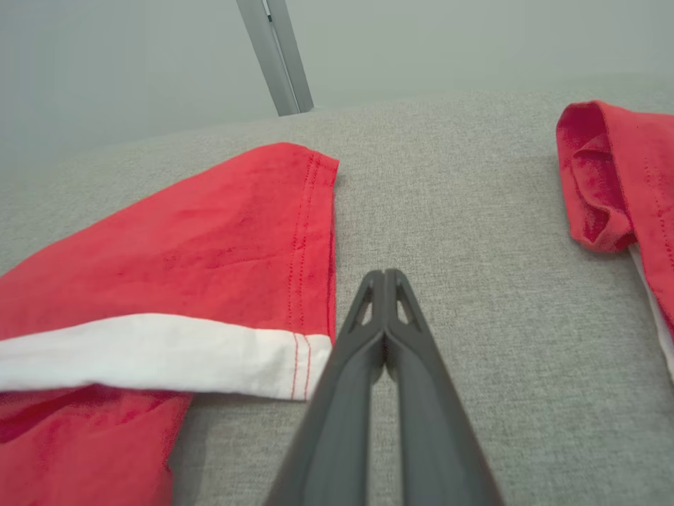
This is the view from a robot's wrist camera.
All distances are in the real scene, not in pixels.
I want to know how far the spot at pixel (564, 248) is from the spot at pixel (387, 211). approx. 9.8 centimeters
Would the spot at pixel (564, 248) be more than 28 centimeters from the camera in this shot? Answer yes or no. no
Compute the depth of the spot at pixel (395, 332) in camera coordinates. approx. 7.7 centimeters
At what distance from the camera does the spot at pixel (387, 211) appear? approx. 20.9 centimeters
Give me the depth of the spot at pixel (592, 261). approx. 15.5 centimeters
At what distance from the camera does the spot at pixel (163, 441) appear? approx. 12.4 centimeters
